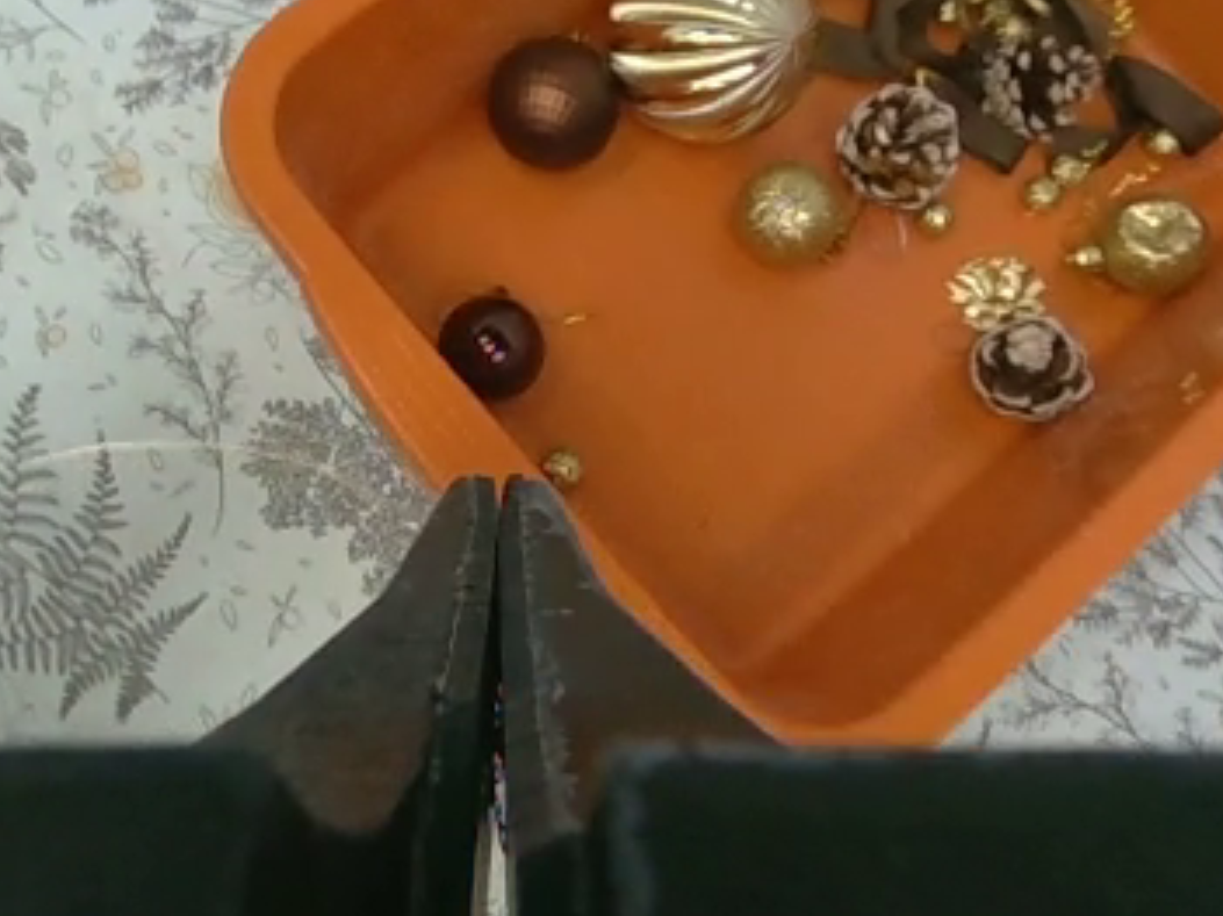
In a left-right flipped copy of this picture, which side would the dark red ball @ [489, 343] be on relative to the brown pinecone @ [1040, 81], left or right?
1: right
2: left

1

After swapping the brown pinecone with the dark red ball, is the dark red ball on the left or right side of the brown pinecone, as seen by the camera?
1: left
2: right

2

